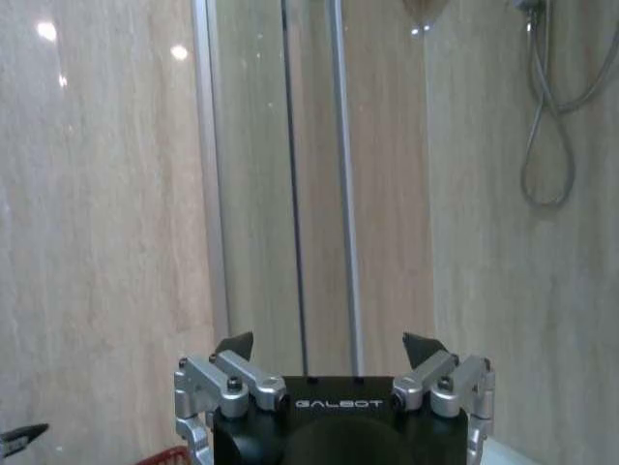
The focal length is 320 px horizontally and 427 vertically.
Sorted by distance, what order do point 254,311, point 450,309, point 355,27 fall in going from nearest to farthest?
point 254,311
point 355,27
point 450,309

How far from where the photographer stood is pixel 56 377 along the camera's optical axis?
62.8 centimetres

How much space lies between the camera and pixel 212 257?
0.780m

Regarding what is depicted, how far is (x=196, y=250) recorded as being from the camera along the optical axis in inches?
30.33

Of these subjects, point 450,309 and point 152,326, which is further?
point 450,309

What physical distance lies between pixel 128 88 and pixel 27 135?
19.3 cm

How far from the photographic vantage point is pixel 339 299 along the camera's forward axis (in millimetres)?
1007

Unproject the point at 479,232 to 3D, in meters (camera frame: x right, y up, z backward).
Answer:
(0.561, 0.008, -1.084)

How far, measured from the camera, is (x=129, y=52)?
69.1cm

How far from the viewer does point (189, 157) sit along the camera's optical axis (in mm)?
759

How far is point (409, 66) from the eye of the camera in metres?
1.168

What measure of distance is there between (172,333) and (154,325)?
0.142 ft

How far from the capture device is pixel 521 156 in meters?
0.960

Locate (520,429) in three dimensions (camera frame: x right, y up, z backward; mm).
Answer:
(658, -469, -1011)

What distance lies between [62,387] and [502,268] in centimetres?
119.8

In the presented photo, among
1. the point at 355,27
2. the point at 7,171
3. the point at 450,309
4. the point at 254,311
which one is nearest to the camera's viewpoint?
the point at 7,171

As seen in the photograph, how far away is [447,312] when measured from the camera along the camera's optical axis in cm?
120.3

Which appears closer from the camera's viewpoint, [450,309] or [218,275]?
[218,275]

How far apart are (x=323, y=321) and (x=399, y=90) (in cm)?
67.5

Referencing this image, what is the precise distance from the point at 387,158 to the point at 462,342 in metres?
0.575

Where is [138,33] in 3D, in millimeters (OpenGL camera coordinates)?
(-394, 336, -701)

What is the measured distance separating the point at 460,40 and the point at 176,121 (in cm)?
95.5

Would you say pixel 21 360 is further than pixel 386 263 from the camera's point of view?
No
